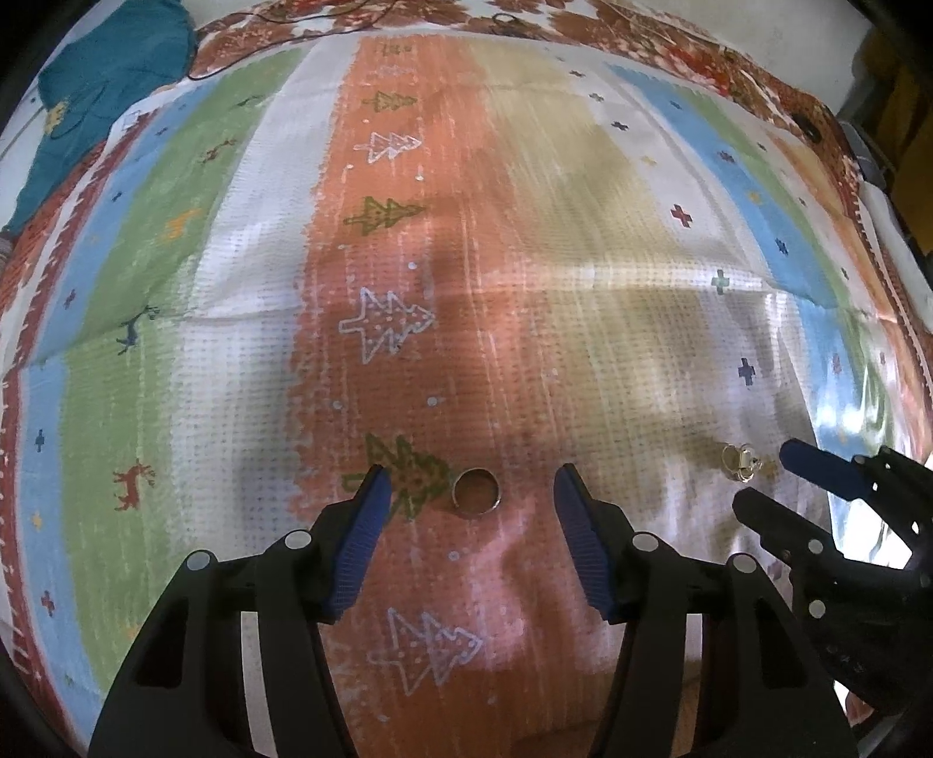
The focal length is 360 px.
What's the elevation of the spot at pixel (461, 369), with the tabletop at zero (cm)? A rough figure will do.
0
